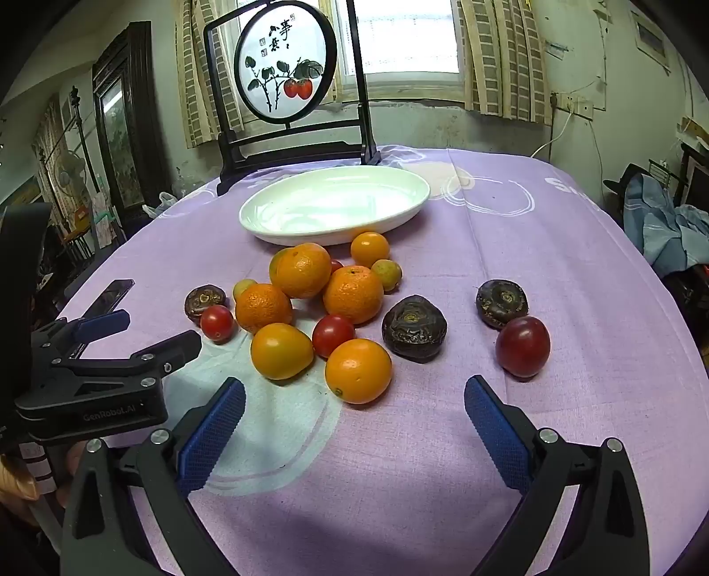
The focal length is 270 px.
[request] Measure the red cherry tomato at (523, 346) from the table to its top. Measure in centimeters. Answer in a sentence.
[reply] It stands 3.1 cm high.
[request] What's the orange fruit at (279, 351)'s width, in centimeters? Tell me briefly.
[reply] Best guess: 3.9 cm.
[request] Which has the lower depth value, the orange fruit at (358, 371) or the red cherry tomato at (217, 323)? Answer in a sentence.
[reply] It's the orange fruit.
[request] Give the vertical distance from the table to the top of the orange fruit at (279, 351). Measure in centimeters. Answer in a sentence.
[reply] Its top is 3.0 cm up.
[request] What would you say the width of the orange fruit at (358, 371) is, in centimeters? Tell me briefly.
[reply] Around 3.8 cm, I'd say.
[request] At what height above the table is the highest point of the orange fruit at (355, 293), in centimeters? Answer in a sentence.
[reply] It reaches 3.2 cm.
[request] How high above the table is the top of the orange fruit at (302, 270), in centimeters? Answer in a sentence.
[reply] It reaches 5.2 cm.
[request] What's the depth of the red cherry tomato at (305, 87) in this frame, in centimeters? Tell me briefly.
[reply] Looks like 40.1 cm.
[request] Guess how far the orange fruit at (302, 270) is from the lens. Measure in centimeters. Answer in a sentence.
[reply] It's roughly 18.8 cm from the lens.
